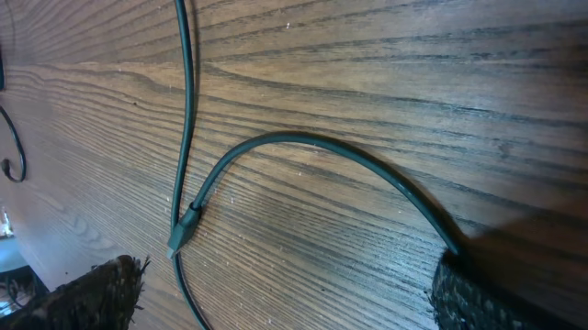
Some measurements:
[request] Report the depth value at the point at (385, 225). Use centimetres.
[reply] 10.5 centimetres
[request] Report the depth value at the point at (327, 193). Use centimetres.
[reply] 11.7 centimetres
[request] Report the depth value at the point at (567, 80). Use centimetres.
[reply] 6.7 centimetres
